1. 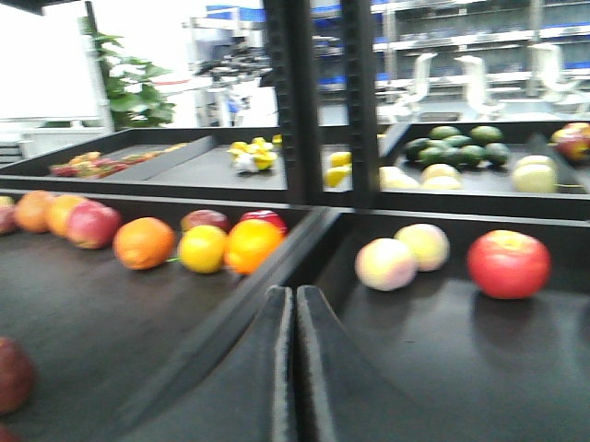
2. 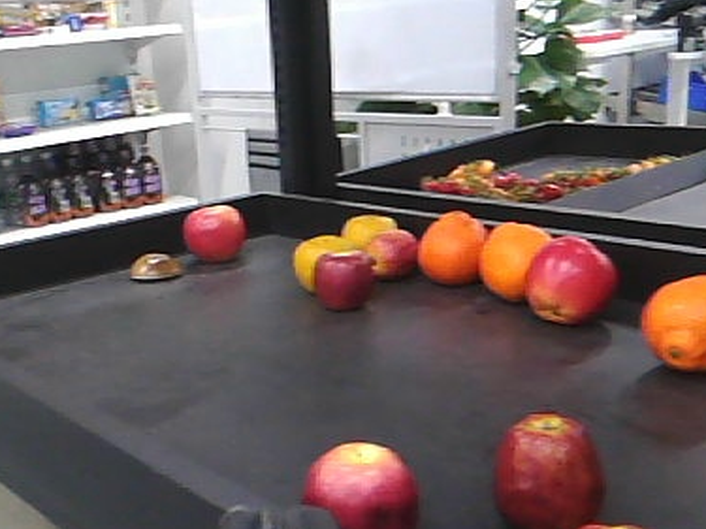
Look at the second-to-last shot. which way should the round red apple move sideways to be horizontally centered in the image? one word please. right
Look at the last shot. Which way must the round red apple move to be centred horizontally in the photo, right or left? left
